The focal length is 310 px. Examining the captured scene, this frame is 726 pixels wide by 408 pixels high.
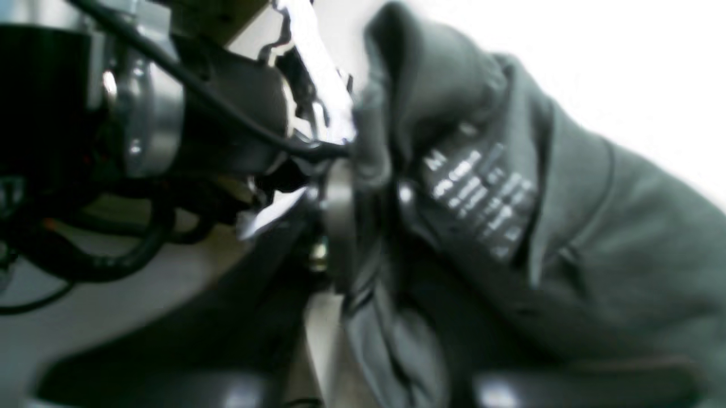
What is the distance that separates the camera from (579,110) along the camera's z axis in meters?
0.194

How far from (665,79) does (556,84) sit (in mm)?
55

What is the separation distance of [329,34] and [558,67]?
214mm

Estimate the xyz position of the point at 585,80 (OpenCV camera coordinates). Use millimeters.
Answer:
(141, -79, 196)

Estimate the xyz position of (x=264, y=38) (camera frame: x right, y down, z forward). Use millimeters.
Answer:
(-118, -199, 371)

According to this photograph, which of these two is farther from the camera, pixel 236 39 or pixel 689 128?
pixel 236 39

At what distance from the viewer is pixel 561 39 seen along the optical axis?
0.682 feet

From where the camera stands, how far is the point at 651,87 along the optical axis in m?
0.178

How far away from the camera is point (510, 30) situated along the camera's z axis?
0.226m

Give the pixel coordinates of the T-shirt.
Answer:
(566, 226)

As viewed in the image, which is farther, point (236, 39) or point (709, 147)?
point (236, 39)

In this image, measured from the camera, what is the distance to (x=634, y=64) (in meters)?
0.185

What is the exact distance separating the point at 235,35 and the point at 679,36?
434 millimetres

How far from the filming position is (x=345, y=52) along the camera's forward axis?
0.298 m

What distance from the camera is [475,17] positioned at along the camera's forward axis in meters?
0.241

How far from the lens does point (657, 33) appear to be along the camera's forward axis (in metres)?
0.183

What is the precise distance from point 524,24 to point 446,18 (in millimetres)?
62
